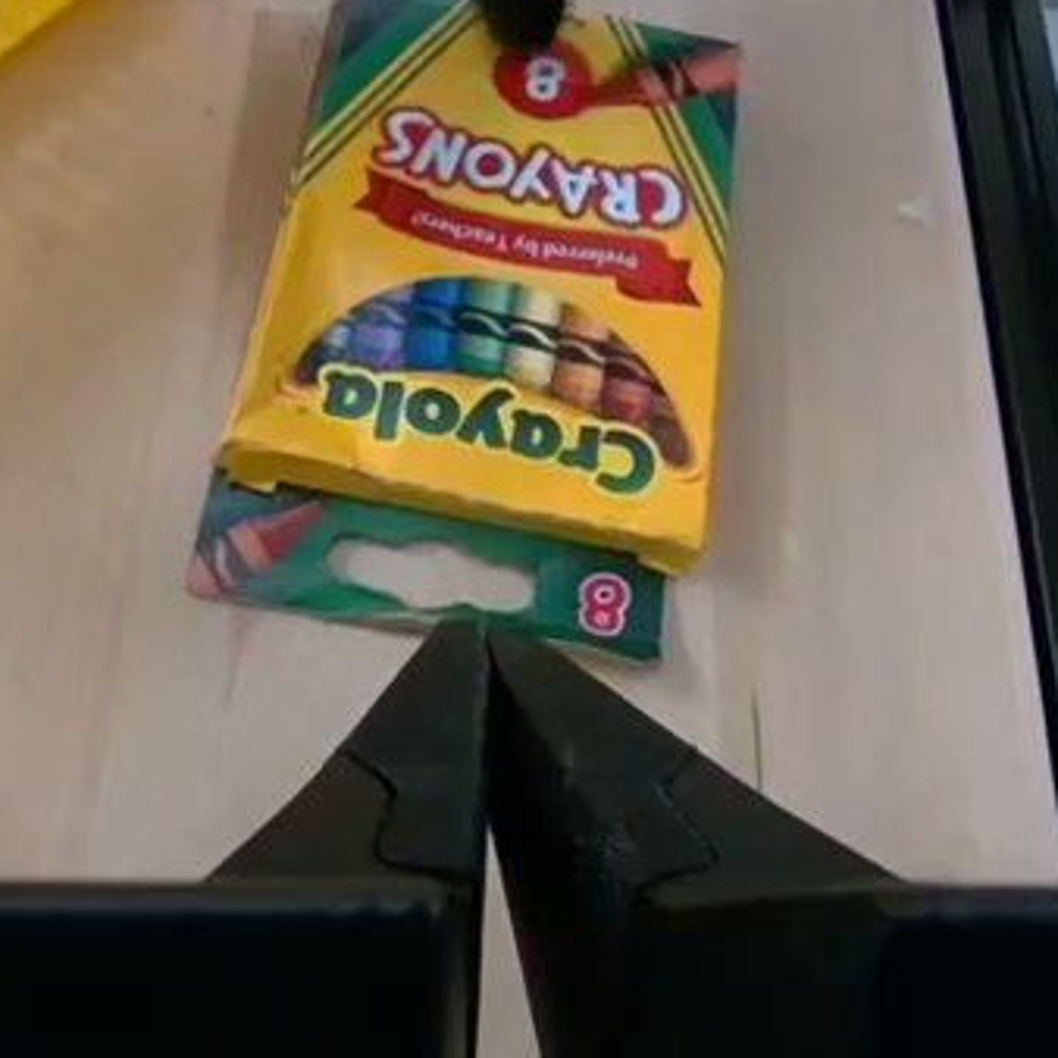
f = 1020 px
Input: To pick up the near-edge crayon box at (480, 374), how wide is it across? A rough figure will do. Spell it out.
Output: Seventy-two millimetres.
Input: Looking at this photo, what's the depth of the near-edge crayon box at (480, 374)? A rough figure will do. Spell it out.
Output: One hundred fifty-four millimetres.
